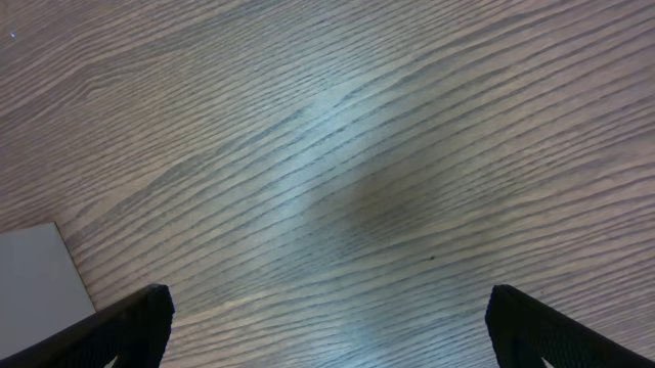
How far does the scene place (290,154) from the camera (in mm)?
255

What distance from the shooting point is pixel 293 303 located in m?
0.27

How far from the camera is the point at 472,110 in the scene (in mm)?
239

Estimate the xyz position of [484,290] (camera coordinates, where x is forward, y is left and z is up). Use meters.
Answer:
(0.251, -0.122, -0.082)

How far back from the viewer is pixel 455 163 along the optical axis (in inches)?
9.60

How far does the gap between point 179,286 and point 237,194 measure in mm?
94

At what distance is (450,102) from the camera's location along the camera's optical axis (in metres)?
0.24

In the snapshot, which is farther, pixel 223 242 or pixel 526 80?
pixel 223 242

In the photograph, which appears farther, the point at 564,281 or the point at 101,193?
the point at 101,193

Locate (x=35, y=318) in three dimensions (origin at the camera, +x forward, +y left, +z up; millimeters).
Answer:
(236, 208, -98)

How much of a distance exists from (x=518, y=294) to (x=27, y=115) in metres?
0.36

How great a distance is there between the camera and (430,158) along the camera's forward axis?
24.5cm

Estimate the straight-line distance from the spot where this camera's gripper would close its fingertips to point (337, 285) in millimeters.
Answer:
174

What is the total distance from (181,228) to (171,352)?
0.359 feet

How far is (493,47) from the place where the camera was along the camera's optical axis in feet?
0.77

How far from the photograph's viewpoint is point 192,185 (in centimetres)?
26.5

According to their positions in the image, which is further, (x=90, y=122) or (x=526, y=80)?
(x=90, y=122)

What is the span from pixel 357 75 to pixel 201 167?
14.1cm

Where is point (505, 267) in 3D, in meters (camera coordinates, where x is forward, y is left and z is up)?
(0.248, -0.136, -0.064)

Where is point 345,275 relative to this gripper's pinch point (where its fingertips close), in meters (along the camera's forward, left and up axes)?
(0.166, -0.017, -0.038)

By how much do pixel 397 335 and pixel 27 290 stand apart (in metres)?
0.28

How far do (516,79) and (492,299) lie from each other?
7.78 inches

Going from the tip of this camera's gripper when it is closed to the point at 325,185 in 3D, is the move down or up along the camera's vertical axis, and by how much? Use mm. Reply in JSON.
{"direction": "up", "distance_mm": 33}

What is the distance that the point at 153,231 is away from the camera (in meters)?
0.27

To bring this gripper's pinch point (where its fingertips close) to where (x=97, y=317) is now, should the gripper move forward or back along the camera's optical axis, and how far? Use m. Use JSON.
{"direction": "back", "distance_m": 0.024}
